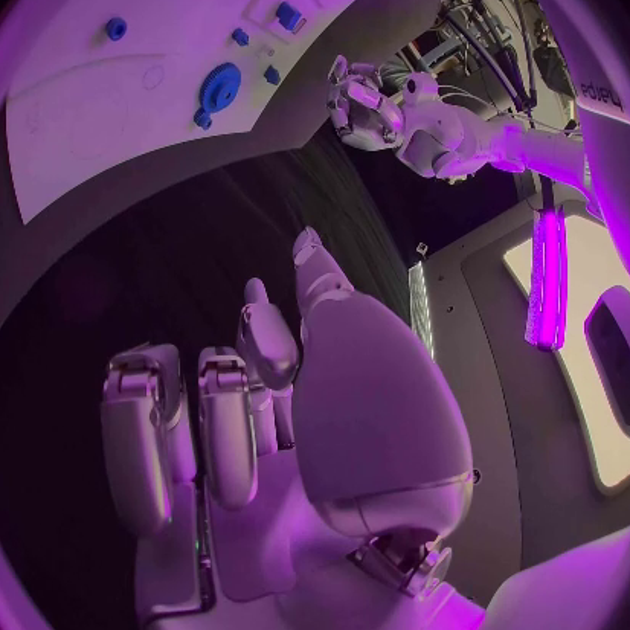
**Question:** is pixel <168, 153> nearer to camera compared to pixel <437, 231>
**Answer:** yes

**Question:** What is the distance between the camera and pixel <215, 139> in centimeters? Reply in plain English.
**Answer:** The distance between the lens and pixel <215, 139> is 29.0 centimeters.

**Question:** From this vantage point, how far off is pixel <426, 194> in centimeters? Reply in plain English.
**Answer:** From where the picture was taken, pixel <426, 194> is about 229.6 centimeters away.

**Question:** Which is further into the scene, pixel <163, 179> or pixel <200, 171>? Reply in plain English.
**Answer:** Of the two, pixel <163, 179> and pixel <200, 171>, the farther is pixel <200, 171>.

**Question:** In three-dimensional space, how far apart are pixel <278, 99> and pixel <168, 153> in centimeters? Reply in plain English.
**Answer:** Pixel <278, 99> and pixel <168, 153> are 23.4 centimeters apart.

**Question:** Tell me the distance between the camera and pixel <278, 99>. In centimeters, please. Reply in plain English.
**Answer:** In camera coordinates, pixel <278, 99> has a depth of 32.5 centimeters.

